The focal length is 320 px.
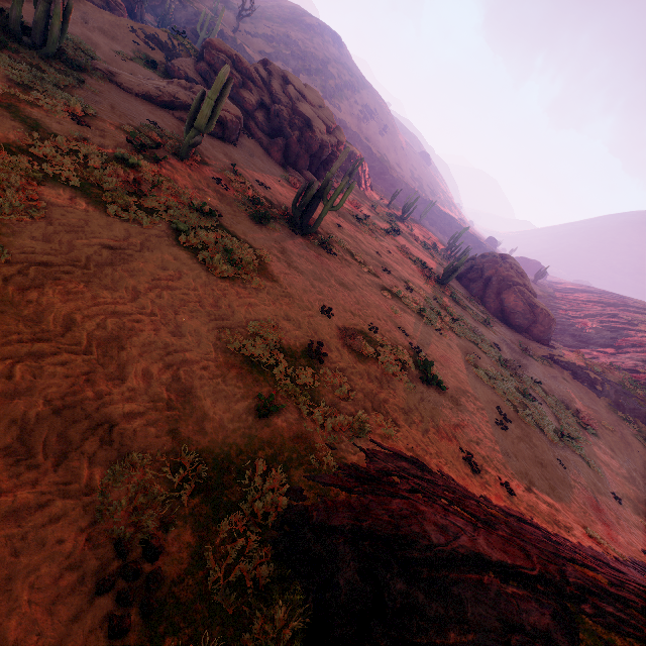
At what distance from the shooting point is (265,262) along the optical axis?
10.2 metres

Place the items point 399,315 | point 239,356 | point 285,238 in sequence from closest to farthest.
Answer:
point 239,356 → point 285,238 → point 399,315

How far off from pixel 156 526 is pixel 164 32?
2977 centimetres

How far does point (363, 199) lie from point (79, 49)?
28017 mm

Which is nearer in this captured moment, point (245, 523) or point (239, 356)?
point (245, 523)

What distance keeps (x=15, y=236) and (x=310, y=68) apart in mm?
77293

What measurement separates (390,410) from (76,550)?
21.5 feet

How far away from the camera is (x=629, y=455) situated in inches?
787

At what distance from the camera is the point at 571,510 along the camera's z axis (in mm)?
10133

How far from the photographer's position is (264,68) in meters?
24.3

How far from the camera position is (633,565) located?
8781mm

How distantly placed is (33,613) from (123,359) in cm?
295

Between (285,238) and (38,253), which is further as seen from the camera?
(285,238)

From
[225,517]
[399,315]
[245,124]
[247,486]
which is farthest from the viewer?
[245,124]

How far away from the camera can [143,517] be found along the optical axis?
357 cm

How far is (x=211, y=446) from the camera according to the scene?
4.71m

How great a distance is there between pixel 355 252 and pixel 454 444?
11500mm

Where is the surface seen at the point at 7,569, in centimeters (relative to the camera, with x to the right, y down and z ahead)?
(-274, 215, 281)

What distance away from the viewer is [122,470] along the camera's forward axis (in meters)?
3.80

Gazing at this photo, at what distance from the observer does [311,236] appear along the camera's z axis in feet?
49.5

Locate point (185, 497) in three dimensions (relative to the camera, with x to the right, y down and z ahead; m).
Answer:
(-1.70, 2.14, 3.98)

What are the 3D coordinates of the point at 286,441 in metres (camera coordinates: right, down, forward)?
(-0.63, 2.03, 5.54)

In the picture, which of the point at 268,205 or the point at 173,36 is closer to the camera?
the point at 268,205
